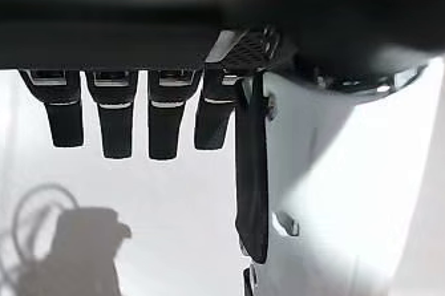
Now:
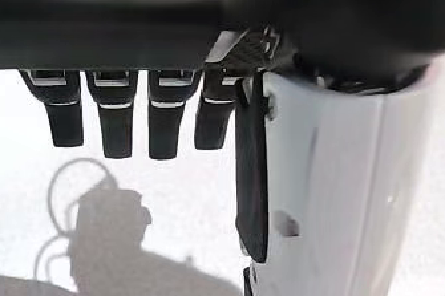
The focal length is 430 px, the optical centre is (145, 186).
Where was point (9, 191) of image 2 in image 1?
[73, 170]
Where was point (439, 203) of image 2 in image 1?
out of view
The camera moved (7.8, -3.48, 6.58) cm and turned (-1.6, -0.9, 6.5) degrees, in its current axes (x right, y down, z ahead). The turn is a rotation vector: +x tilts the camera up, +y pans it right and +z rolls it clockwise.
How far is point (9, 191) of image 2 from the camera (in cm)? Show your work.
Match in image 1: (73, 170)
Lens distortion: small
Corrected for the turn = (73, 170) rotated by (1.6, 0.9, -6.5) degrees = (78, 166)
Parallax in x = 78 − 9 = 69 px
Pixels from centre = 78 − 145 = -67 px
Depth = (focal length × move right − pixels from centre × move ahead) ÷ parallax = (430 × 7.8 − (-67) × 6.58) ÷ 69 = (3354 − (-440.86)) ÷ 69 = 3794.86 ÷ 69 = 55.0 cm
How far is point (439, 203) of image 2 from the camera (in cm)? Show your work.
Match in image 1: out of view, so can't triangulate
Depth ≈ 60.1 cm
